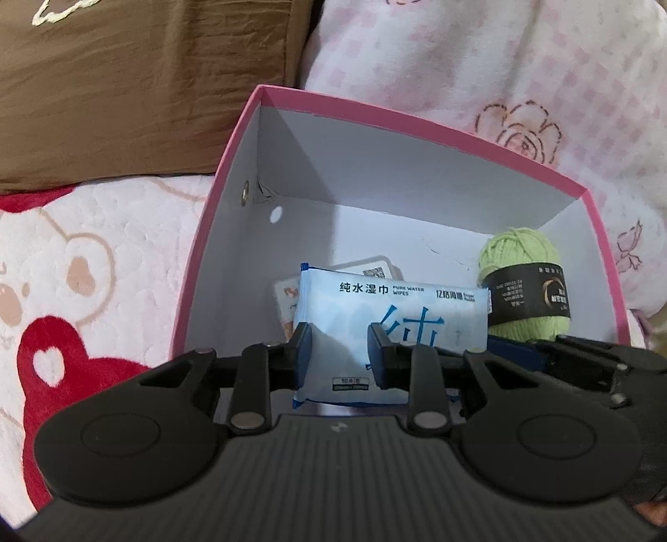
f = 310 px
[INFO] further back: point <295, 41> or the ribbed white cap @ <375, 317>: Not in this picture
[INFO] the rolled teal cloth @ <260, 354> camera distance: Rolled teal cloth not visible
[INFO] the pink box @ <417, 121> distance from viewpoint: 179 mm
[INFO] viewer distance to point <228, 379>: 89 mm
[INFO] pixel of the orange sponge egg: Not in view
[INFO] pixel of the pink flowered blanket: <521, 75>
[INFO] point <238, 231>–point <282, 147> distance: 66 mm
